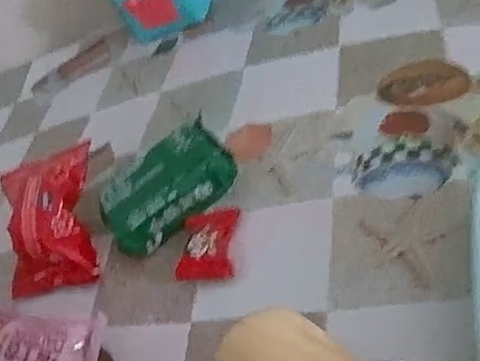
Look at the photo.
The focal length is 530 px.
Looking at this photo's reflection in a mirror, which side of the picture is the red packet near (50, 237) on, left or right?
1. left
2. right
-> 2. right
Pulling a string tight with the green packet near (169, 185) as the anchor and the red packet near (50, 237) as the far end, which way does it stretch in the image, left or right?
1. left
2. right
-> 1. left
